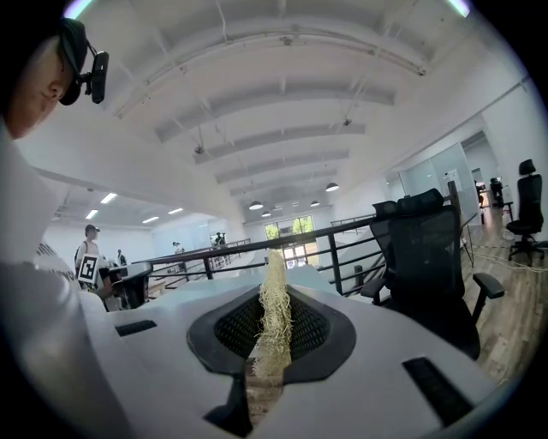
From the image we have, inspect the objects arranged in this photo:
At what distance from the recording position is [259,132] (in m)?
3.02

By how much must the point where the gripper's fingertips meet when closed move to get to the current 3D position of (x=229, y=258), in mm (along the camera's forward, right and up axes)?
(4911, -1869, -1471)

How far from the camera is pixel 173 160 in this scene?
8.459 feet

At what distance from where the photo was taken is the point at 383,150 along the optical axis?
9.221ft

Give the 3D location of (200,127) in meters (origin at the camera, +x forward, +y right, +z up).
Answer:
(2.252, -1.628, 2.054)

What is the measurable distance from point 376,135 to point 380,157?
682 millimetres

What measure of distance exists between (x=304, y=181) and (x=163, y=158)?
17.560ft

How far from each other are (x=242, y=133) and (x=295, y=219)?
186.54 inches

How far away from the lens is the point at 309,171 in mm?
5386

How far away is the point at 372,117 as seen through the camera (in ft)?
8.62

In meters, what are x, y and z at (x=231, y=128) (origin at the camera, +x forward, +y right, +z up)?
(2.630, -1.038, 2.216)

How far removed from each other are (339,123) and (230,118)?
2.97 metres

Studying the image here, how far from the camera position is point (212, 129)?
248.1cm

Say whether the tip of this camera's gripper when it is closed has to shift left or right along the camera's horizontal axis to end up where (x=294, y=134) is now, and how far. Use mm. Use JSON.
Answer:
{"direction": "right", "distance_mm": 567}

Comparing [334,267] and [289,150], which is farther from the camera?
[289,150]

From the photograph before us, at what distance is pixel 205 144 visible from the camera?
2.90 metres

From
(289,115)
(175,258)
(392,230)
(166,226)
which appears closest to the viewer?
(392,230)

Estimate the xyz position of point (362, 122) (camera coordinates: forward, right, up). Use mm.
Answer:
(2904, 2632, 2977)

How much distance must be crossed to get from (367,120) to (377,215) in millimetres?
3885

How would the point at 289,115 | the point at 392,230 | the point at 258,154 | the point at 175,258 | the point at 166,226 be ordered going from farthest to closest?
the point at 166,226, the point at 258,154, the point at 289,115, the point at 175,258, the point at 392,230

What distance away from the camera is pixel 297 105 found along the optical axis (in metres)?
2.29

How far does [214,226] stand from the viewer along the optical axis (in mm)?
5546

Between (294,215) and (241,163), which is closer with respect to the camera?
(241,163)

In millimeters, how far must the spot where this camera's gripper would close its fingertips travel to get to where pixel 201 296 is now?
907

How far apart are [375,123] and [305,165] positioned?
2.87 m

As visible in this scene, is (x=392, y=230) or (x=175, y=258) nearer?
(x=392, y=230)

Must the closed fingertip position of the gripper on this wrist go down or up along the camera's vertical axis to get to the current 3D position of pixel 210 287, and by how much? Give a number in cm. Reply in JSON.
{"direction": "down", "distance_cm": 45.7}
